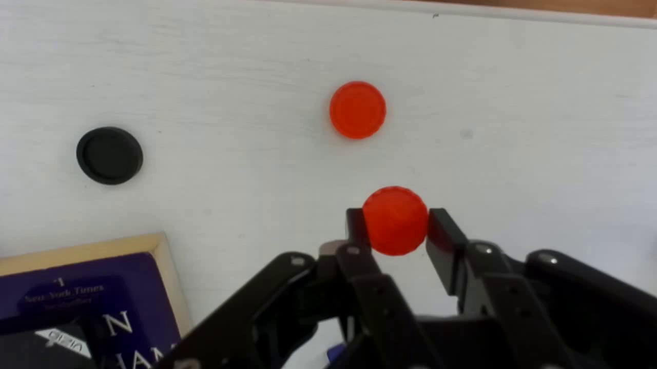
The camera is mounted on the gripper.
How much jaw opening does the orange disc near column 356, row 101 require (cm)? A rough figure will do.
I'd say 3 centimetres.
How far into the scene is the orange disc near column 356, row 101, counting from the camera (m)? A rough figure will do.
Somewhere near 0.21 metres.
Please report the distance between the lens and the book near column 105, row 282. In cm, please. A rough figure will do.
Maybe 20 centimetres.
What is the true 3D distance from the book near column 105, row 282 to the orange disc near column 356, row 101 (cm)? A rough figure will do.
17 centimetres
